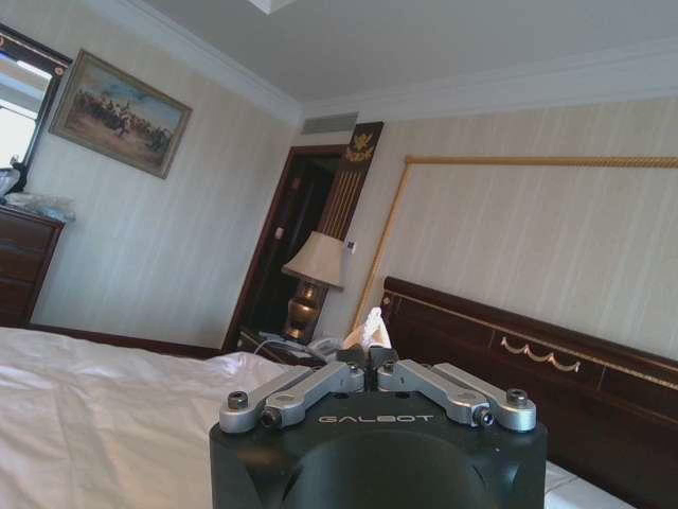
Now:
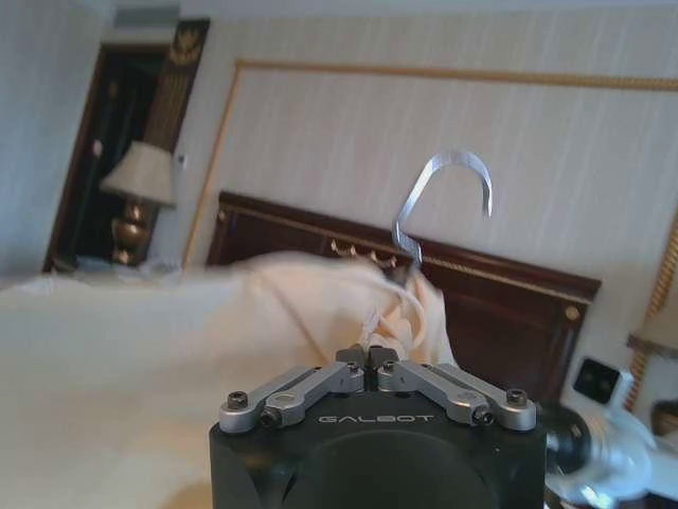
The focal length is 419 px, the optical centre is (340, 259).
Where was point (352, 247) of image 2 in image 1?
[526, 346]
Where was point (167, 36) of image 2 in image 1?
[345, 138]
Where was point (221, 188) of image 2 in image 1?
[387, 274]
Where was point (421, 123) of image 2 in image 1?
[608, 215]
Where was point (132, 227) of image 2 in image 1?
[305, 306]
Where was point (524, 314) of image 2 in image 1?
out of view
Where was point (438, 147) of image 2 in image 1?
[629, 244]
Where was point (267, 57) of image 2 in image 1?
[436, 153]
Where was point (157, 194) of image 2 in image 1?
[328, 278]
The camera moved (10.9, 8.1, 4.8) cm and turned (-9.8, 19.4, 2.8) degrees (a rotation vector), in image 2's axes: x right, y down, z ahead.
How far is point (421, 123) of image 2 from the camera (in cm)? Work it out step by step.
Same point in image 1: (608, 215)
Lens distortion: small
With the camera's turn undone = (608, 215) rotated by (9.8, -19.4, -2.8) degrees = (440, 143)
Shift in y = 143 - 123 = 20 px
Pixels from centre = 143 - 259 = -116 px
Depth = (focal length * move down - pixels from centre * move ahead) / shift = (419 * 8.1 - (-116) * 4.8) / 20 = (3393.9 - (-556.8)) / 20 = 3950.7 / 20 = 197.5 cm
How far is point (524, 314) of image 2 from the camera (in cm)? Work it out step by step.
Same point in image 1: out of view, so can't triangulate
Estimated depth ≈ 164.7 cm
